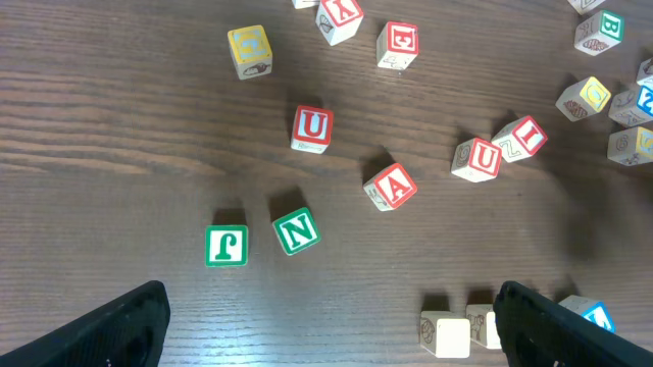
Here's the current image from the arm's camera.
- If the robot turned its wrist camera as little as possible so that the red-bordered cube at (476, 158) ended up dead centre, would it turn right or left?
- Right.
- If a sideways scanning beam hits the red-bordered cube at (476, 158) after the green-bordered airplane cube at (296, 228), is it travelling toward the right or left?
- Right.
